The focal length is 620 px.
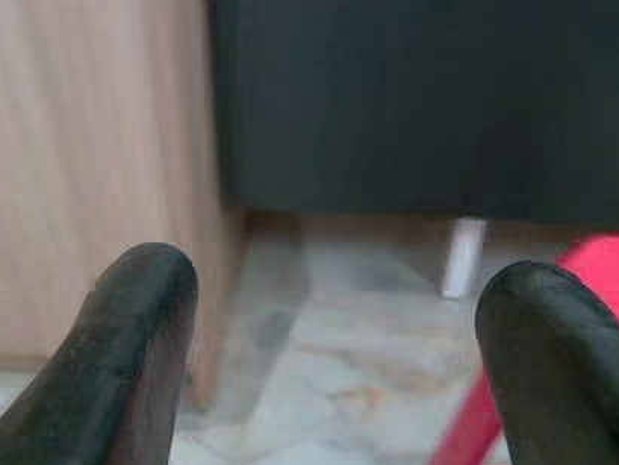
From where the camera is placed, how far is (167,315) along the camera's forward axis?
86 mm

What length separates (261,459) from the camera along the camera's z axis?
0.74 m

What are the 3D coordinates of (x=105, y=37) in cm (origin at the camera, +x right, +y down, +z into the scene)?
(-16.9, -16.0, 51.0)

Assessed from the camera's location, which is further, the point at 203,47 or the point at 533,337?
the point at 203,47

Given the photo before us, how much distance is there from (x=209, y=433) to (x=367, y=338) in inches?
10.89

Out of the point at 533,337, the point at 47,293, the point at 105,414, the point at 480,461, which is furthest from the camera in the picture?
the point at 47,293

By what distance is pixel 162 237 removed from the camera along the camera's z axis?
62.5cm

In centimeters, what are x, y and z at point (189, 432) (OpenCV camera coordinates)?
(-15.3, 25.6, 76.3)

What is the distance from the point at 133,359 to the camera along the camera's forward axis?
0.227 feet

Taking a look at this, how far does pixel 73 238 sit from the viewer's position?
24.90 inches

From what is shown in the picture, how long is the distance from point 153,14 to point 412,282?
0.65 meters

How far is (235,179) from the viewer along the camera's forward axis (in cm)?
77.5

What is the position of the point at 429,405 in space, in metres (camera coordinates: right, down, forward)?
(0.161, 0.235, 0.821)

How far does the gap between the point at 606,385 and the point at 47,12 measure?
0.53 m

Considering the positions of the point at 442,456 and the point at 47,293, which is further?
the point at 47,293

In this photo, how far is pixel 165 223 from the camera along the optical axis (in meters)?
0.62

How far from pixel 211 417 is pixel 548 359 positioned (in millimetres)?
756

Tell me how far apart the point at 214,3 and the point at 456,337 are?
579 mm

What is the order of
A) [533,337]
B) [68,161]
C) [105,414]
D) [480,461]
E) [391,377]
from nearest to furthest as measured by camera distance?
[105,414] < [533,337] < [480,461] < [68,161] < [391,377]

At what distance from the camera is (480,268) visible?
105.8 cm

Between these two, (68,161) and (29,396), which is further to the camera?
(68,161)

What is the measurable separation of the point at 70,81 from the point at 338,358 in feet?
1.74

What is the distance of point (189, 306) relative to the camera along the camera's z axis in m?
0.10
